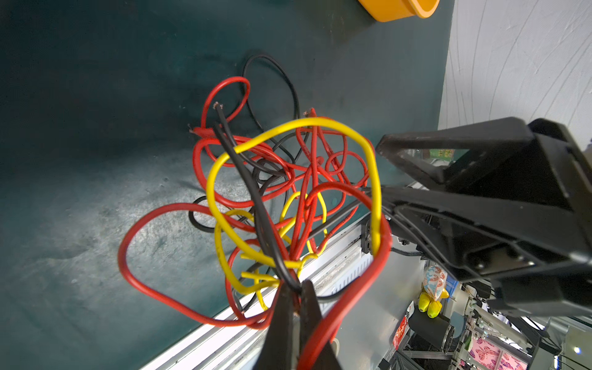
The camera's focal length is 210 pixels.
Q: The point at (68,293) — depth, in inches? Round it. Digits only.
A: 6
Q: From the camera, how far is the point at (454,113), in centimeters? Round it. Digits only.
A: 55
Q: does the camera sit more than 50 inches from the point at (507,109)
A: No
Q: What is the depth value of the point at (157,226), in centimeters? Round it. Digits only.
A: 17
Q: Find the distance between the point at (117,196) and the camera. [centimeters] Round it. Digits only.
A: 15
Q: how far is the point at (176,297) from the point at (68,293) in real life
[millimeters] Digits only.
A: 73
